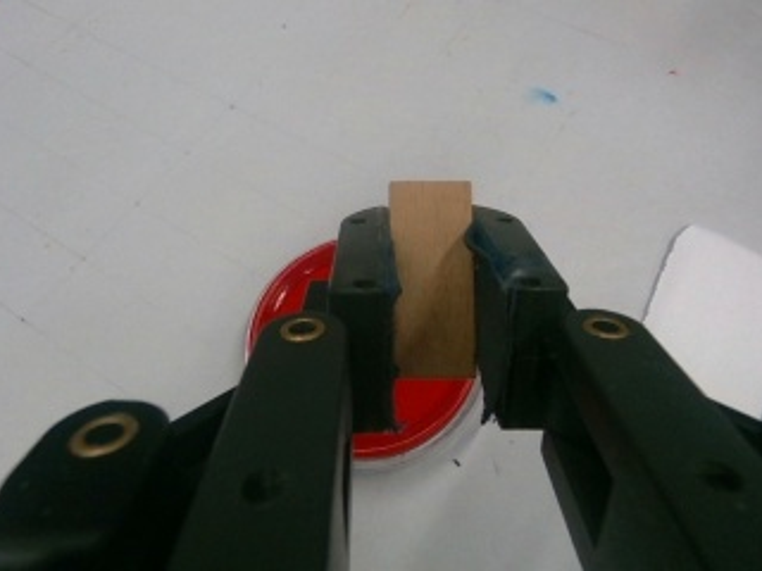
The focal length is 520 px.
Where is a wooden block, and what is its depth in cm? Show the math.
Pixel: (429, 205)
Opposite edges: (429, 180), (435, 375)
Apparent span = √((435 − 429)² + (375 − 180)²) = 195 px
Physical span ≈ 3.8 cm
Depth = focal length × physical span ÷ apparent span = 520 × 3.8 ÷ 195 = 10.1 cm
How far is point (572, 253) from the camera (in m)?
0.194
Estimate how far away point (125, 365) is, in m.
0.182
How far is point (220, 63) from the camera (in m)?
0.241
